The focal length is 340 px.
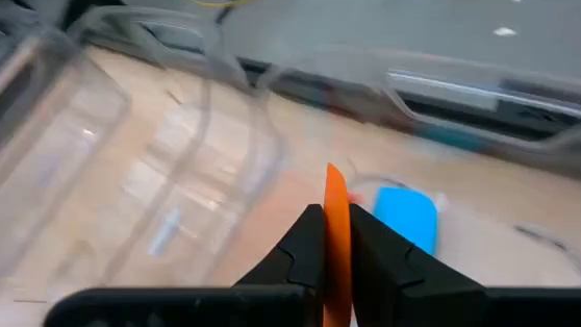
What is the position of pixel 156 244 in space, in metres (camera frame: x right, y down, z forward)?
(-0.108, 0.065, 0.274)

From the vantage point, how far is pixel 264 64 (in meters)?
0.285

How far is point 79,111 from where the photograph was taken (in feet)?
1.352

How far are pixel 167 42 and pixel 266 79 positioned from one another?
0.526ft

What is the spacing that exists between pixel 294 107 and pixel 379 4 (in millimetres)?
1434

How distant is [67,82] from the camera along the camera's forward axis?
0.458 meters

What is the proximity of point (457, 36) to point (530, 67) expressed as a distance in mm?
281

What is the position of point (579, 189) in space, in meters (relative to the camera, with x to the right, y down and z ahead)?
(0.155, 0.014, 0.175)

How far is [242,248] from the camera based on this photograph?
0.794 feet

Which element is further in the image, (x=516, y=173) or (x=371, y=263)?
(x=516, y=173)

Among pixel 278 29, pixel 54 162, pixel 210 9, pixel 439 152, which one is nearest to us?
pixel 439 152

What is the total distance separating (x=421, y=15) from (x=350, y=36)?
300mm

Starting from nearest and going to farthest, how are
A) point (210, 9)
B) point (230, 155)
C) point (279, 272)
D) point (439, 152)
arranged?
point (279, 272), point (439, 152), point (230, 155), point (210, 9)

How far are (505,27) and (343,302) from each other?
1.455 meters

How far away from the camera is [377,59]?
0.232 meters

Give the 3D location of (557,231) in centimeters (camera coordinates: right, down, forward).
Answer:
(14.0, 3.6, 17.1)

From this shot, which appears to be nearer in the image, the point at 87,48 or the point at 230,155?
the point at 230,155

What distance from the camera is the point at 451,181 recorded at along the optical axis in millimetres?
203

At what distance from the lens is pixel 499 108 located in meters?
0.186

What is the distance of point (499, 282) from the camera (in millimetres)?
172

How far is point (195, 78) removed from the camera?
351 millimetres

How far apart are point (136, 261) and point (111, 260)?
0.092ft

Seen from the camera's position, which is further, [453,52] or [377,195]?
[453,52]
